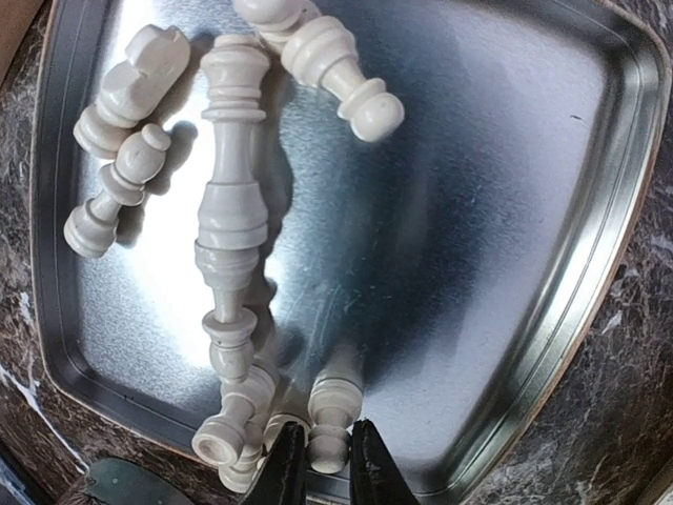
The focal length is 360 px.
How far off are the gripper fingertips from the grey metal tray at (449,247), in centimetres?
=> 6.2 cm
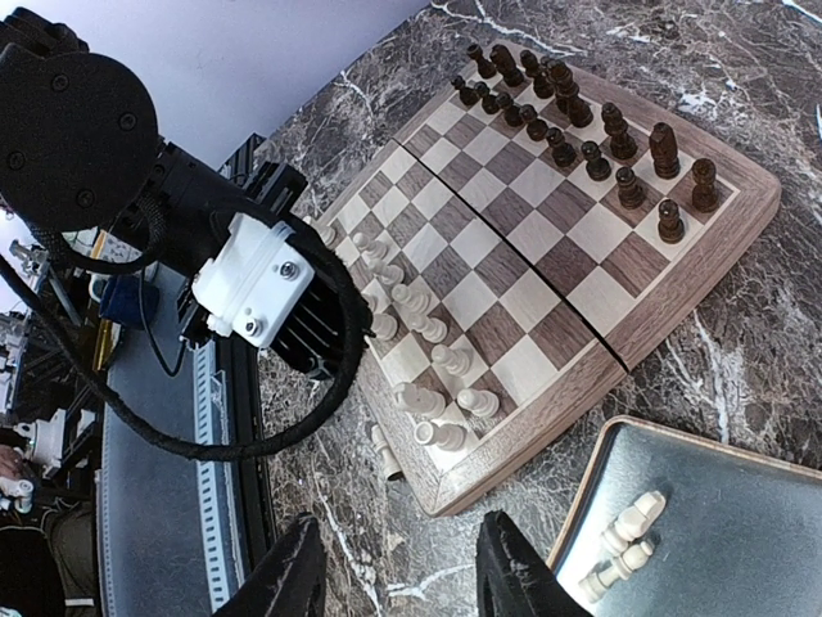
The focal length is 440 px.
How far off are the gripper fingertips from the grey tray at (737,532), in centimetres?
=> 19.5 cm
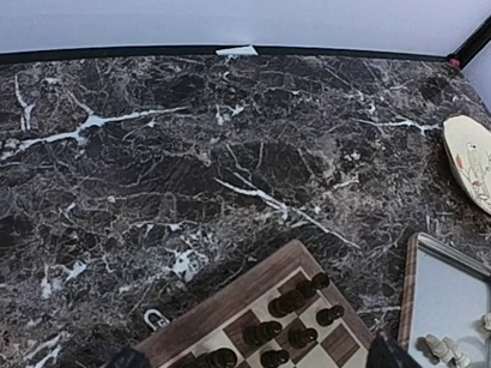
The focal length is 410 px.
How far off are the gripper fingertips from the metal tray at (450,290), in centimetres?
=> 44.0 cm
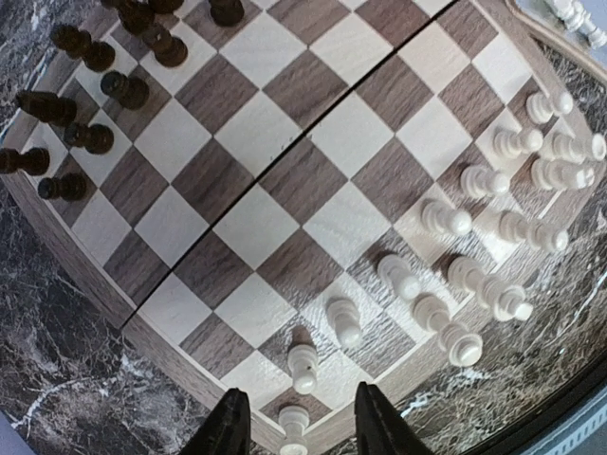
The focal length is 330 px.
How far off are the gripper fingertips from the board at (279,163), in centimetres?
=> 9.9 cm
